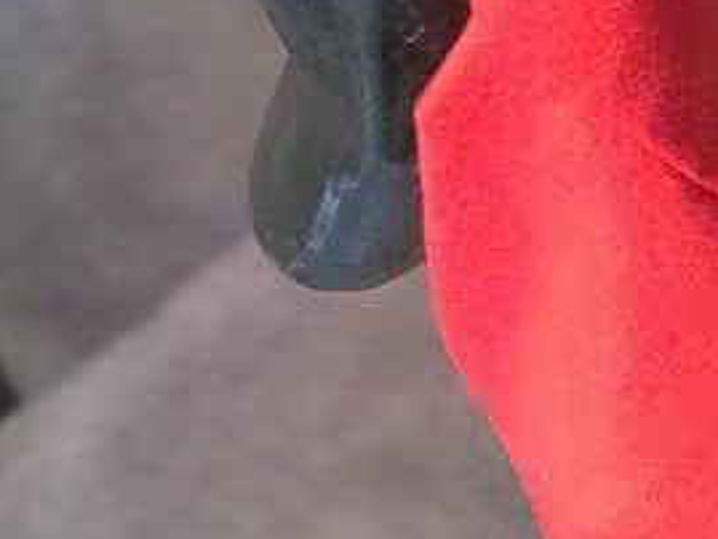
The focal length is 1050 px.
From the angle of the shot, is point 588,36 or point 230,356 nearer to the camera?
point 588,36

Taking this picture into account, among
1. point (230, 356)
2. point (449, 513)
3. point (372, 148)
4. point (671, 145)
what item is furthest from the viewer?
point (230, 356)

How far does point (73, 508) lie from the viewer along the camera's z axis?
1.505 feet

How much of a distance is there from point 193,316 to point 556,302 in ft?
1.24

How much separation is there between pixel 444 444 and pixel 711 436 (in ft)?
0.80

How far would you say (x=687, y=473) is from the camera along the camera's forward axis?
0.203ft

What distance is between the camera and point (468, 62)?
0.190ft

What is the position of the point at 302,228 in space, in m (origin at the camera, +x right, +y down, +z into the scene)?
(-0.005, -0.003, 0.089)

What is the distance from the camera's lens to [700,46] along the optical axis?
0.06 m

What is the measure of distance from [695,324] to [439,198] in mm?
16

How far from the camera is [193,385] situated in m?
0.40

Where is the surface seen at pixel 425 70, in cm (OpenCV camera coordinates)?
(0.4, -1.2, 6.5)

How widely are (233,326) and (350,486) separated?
0.309ft

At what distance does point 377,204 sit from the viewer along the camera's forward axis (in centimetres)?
8.2

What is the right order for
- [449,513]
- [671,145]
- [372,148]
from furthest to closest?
1. [449,513]
2. [372,148]
3. [671,145]

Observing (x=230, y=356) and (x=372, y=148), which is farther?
(x=230, y=356)

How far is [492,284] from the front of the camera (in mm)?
63

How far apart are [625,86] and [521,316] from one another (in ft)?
0.05

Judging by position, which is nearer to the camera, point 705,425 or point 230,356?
point 705,425

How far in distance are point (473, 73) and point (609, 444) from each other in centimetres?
2.3

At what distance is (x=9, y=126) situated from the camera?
1.992ft

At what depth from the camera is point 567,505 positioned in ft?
0.22

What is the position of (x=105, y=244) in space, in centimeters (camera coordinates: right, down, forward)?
(-13.8, -1.4, 57.7)
